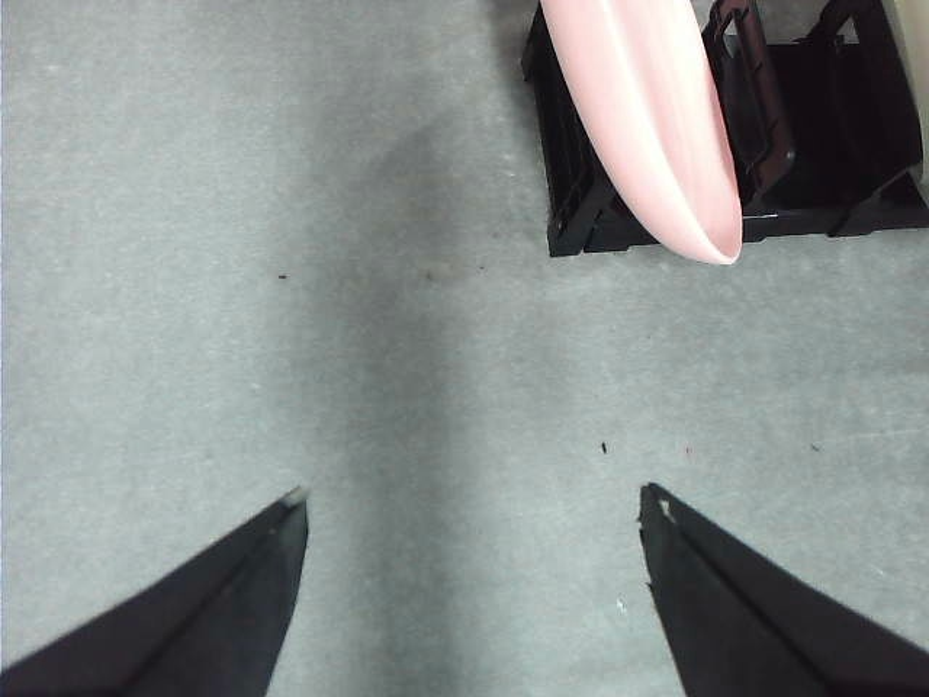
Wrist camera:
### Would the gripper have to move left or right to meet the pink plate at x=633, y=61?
Right.

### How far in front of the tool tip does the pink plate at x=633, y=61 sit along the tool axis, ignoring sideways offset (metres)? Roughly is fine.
0.14 m.

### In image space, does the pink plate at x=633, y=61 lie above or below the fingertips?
Above.

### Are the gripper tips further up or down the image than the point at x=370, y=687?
Up.

